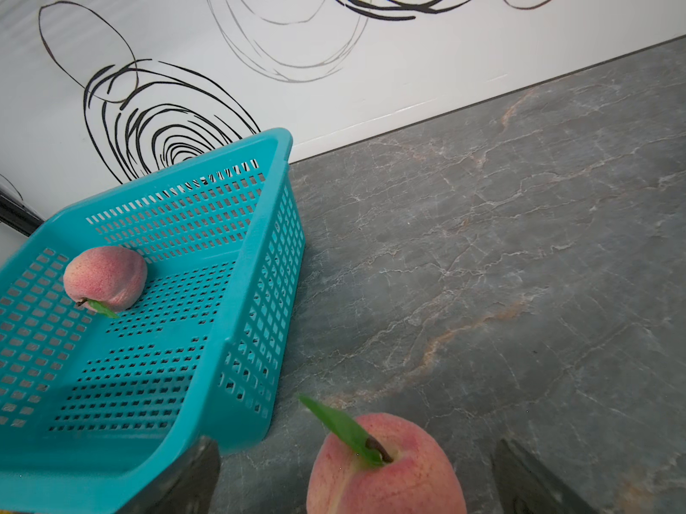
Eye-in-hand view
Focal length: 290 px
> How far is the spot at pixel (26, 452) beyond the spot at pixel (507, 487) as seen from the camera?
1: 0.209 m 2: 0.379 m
1: 0.209 m
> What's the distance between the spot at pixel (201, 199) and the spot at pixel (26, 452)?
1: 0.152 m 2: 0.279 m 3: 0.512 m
2: 0.279 m
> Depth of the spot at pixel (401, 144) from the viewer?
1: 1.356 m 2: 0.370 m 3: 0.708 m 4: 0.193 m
2: 0.370 m
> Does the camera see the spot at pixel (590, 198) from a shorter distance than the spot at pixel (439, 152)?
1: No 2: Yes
2: Yes
